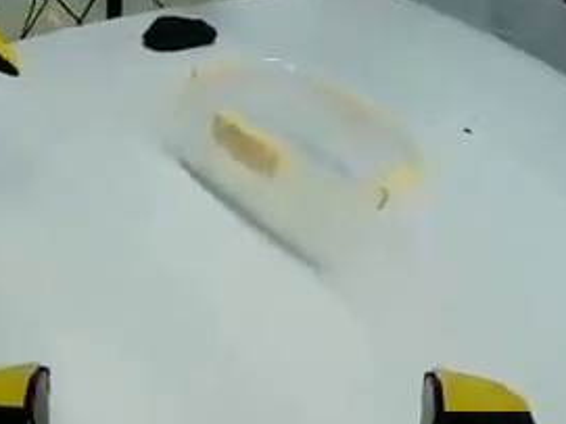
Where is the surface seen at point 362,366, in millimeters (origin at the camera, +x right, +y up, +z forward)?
(49, -93, 251)

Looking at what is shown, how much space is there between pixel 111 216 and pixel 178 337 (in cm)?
11.0

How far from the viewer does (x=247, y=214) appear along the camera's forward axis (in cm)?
32.9

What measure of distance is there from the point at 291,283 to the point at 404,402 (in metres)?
0.107

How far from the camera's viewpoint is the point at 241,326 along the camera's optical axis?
0.258 metres

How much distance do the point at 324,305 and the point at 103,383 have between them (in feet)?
0.470

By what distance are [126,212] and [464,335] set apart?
25.6 cm

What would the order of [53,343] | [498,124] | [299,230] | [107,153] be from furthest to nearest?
[498,124], [107,153], [299,230], [53,343]

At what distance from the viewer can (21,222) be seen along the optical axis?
0.909ft

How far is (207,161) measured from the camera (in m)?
0.352

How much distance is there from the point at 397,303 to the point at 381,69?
0.398m

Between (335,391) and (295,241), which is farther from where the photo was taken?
(295,241)

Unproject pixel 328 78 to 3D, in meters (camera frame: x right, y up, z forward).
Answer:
(0.060, 0.166, 0.533)

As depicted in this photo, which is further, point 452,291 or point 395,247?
point 395,247

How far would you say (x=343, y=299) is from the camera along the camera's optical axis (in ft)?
0.940

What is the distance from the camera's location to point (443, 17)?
3.077 ft

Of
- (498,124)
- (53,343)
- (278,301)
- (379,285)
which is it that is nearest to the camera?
(53,343)

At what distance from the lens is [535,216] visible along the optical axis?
1.299 feet

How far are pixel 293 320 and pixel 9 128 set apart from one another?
0.312 metres

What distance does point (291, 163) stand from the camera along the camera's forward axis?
272 millimetres

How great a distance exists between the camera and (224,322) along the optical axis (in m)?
0.257

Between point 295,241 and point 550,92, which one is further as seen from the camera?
point 550,92

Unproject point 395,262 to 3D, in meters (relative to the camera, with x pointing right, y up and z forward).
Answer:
(0.084, -0.038, 0.320)
